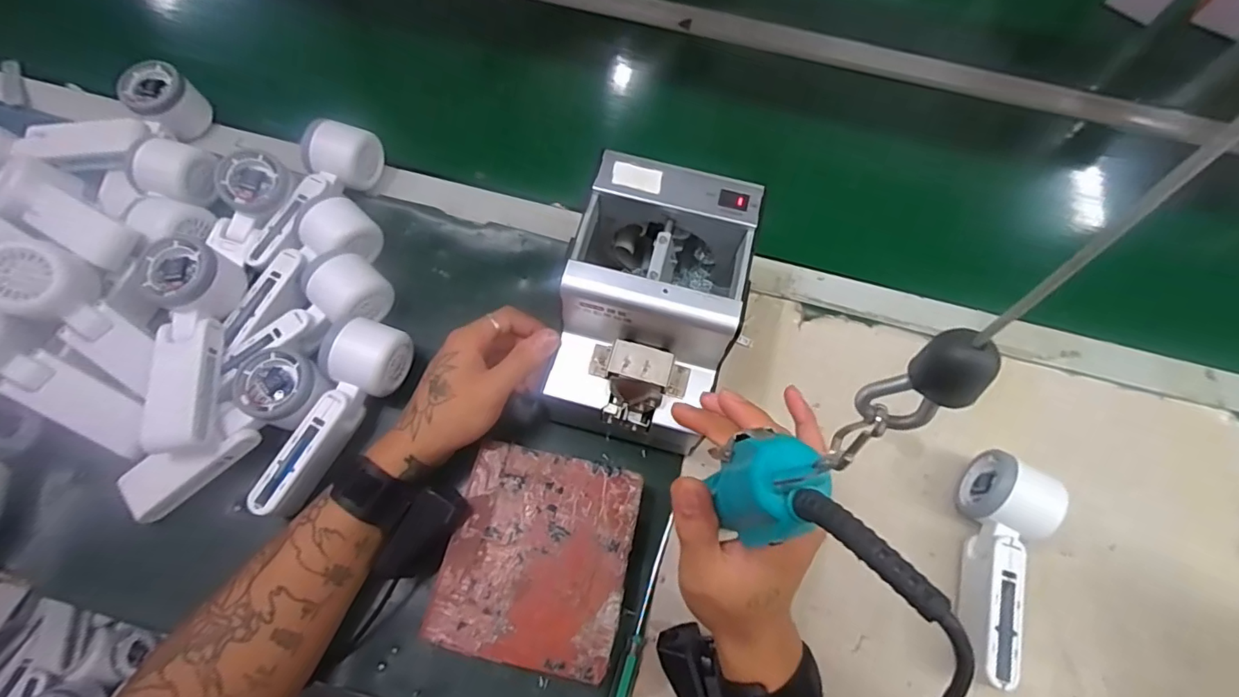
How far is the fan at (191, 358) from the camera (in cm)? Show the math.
Endpoints: (191, 238), (195, 448)
Actual size ≈ 16.8 cm
Apparent size = √((195 − 191)² + (448 − 238)²) = 210 px
Focal length ≈ 550 px
Distance from the camera = focal length × actual size / apparent size = 550 × 16.8 / 210 = 44.0 cm
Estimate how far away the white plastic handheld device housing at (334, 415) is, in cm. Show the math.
Endpoints: (389, 326), (272, 515)
Actual size ≈ 17.7 cm
Apparent size = √((389 − 272)² + (515 − 326)²) = 222 px
Distance from the camera = focal length × actual size / apparent size = 550 × 17.7 / 222 = 43.9 cm
